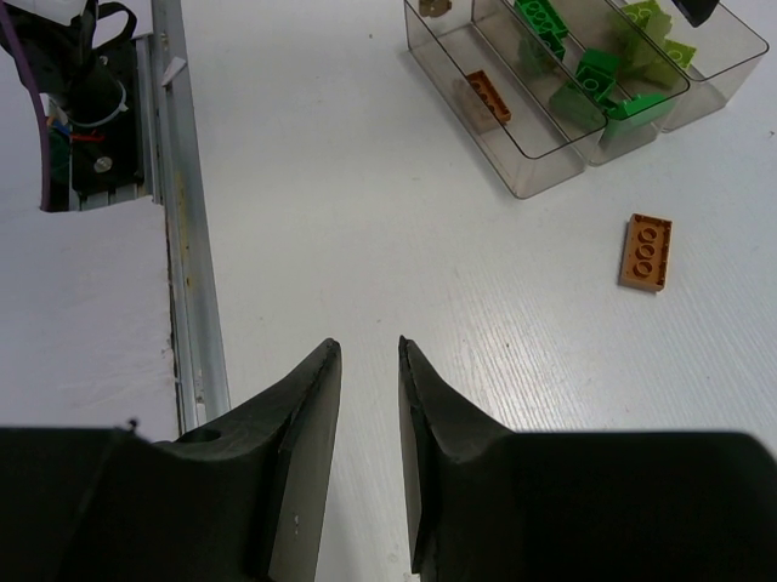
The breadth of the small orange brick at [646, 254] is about 1.4 in.
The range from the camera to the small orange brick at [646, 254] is 15.6 in.
